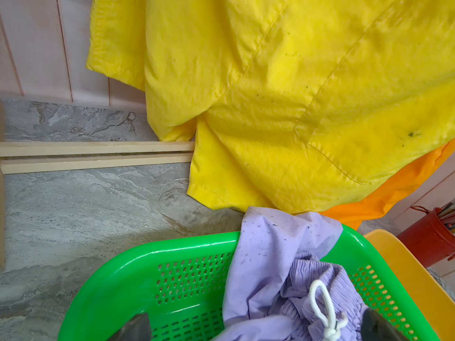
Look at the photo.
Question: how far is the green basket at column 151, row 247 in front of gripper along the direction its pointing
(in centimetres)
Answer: 9.6 cm

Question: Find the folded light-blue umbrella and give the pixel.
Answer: not found

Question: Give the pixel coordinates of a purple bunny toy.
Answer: not visible

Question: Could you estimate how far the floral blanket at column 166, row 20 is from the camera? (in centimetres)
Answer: floral blanket not visible

